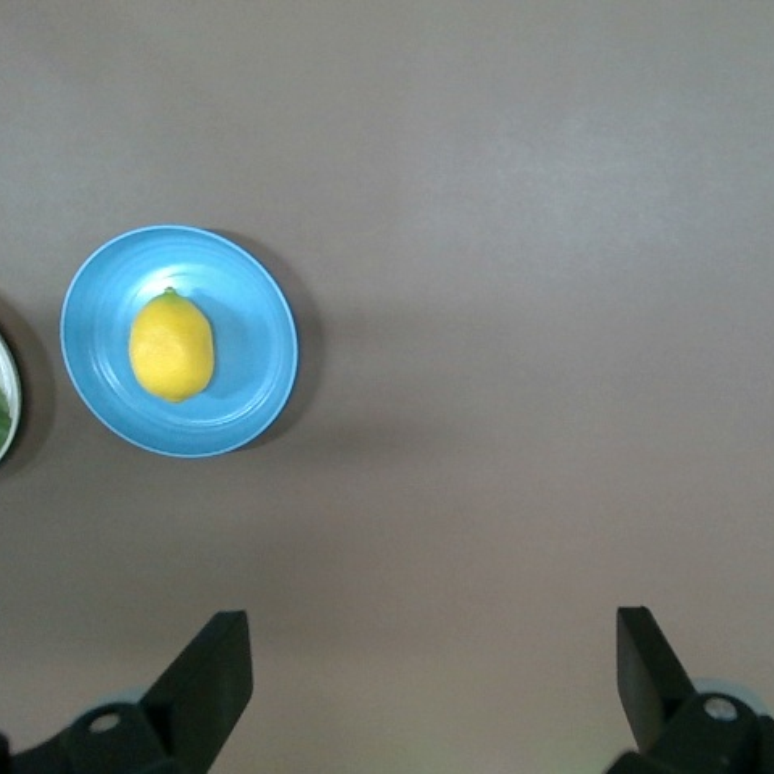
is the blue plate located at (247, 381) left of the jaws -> yes
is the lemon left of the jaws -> yes
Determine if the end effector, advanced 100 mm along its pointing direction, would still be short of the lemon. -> yes
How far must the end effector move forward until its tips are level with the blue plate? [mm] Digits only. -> 389
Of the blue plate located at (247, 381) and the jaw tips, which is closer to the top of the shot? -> the blue plate located at (247, 381)
